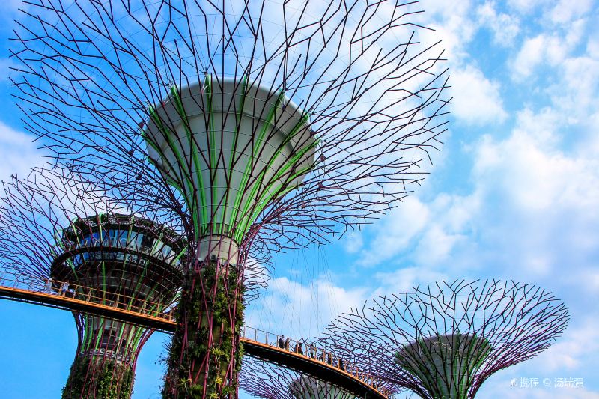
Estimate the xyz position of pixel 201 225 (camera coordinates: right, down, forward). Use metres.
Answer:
(-3.24, 0.87, 17.02)

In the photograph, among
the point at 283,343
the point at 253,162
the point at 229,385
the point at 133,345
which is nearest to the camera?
the point at 229,385

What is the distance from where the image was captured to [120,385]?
27547 millimetres

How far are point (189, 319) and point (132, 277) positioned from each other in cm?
1642

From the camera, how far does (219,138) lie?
17.5 m

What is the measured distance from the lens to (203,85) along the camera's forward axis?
1634cm

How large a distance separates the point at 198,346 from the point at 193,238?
405 centimetres

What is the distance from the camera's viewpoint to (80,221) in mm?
31719

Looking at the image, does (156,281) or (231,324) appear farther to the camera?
(156,281)

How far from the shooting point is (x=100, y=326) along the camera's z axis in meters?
28.5

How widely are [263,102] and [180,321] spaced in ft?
25.2

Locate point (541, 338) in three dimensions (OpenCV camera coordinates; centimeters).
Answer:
(1213, 698, 2567)

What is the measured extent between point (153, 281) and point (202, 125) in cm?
1630

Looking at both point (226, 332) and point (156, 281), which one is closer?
point (226, 332)

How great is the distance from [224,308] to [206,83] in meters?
7.54

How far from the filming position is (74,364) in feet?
91.1

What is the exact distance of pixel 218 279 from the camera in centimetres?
1570

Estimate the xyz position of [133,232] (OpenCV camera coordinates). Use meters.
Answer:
(-10.47, 2.08, 32.34)

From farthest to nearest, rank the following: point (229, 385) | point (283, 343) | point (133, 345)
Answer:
point (133, 345) → point (283, 343) → point (229, 385)

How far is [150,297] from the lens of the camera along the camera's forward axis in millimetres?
30984

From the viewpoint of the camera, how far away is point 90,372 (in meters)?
27.0

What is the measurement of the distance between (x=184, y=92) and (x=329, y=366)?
50.8 feet

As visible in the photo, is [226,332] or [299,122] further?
[299,122]
